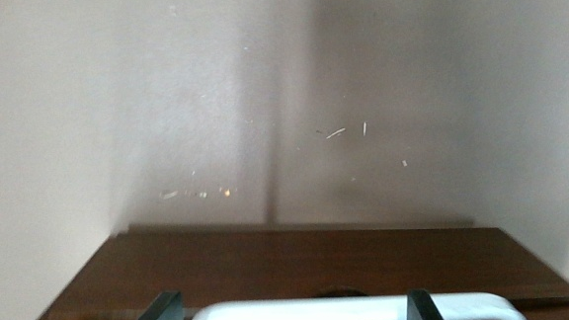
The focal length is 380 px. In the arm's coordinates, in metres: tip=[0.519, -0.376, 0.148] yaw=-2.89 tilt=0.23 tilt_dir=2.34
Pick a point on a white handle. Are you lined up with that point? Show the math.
White handle: pixel (247, 319)
Spot straight below the gripper: (283, 176)
Offset right in the image ≈ -0.022 m
Offset up in the image ≈ -0.014 m
Image right, in the arm's axes = (cos(yaw), sin(yaw)) = (cos(-2.89), sin(-2.89)) = (-0.969, -0.249)
Image up, in the arm's axes = (-sin(yaw), cos(yaw)) = (0.249, -0.969)
Move = offset right × image right + offset up × image up = -0.022 × (-0.969, -0.249) + (-0.014) × (0.249, -0.969) = (0.018, 0.019) m
Goal = tip + move = (0.519, -0.376) + (0.018, 0.019) = (0.537, -0.357) m
Distance to move = √(0.018² + 0.019²) = 0.026 m
Lined up (within 0.02 m)? 0.026 ≥ 0.02, so no
